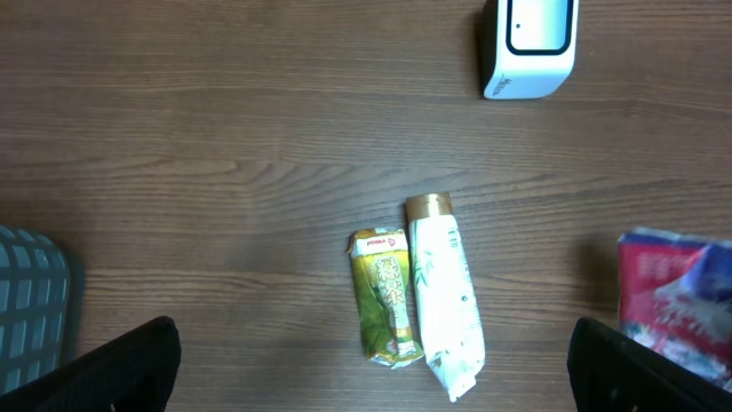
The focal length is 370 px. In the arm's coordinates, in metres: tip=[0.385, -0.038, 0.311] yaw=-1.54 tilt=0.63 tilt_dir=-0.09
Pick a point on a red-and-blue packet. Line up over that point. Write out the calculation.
Red-and-blue packet: pixel (675, 264)
Going straight down, the gripper lands at: (339, 286)
Error right in the image: about 0.286 m
Error up in the image: about 0.024 m
Image right, in the arm's axes = (cos(yaw), sin(yaw)) = (cos(-1.54), sin(-1.54)) = (0.031, -1.000)
Image up, in the arm's axes = (-sin(yaw), cos(yaw)) = (1.000, 0.031)
Move = error right * image right + error up * image up = 0.286 * (0.031, -1.000) + 0.024 * (1.000, 0.031) = (0.033, -0.285) m
Target = tip + move = (0.385, -0.038) + (0.033, -0.285) = (0.418, -0.323) m
Length of the move = sqrt(0.033^2 + (-0.285)^2) = 0.287 m
Lined up before the move (within 0.02 m)? 0.287 >= 0.02, so no
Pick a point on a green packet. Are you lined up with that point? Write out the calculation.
Green packet: pixel (378, 250)
Going straight down, the gripper lands at: (339, 286)
Error right in the image: about 0.036 m
Error up in the image: about 0.038 m
Image right, in the arm's axes = (cos(yaw), sin(yaw)) = (cos(-1.54), sin(-1.54)) = (0.031, -1.000)
Image up, in the arm's axes = (-sin(yaw), cos(yaw)) = (1.000, 0.031)
Move = error right * image right + error up * image up = 0.036 * (0.031, -1.000) + 0.038 * (1.000, 0.031) = (0.039, -0.035) m
Target = tip + move = (0.385, -0.038) + (0.039, -0.035) = (0.424, -0.073) m
Length of the move = sqrt(0.039^2 + (-0.035)^2) = 0.052 m
Lined up (within 0.02 m)? 0.052 >= 0.02, so no
